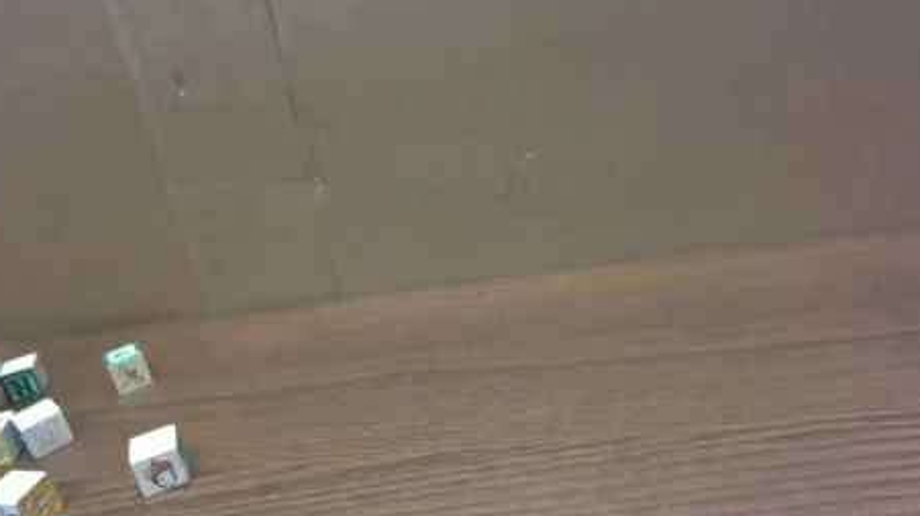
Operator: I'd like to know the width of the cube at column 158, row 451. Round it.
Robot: Something like 4 centimeters.
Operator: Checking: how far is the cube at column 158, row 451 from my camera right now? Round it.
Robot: Approximately 42 centimeters.
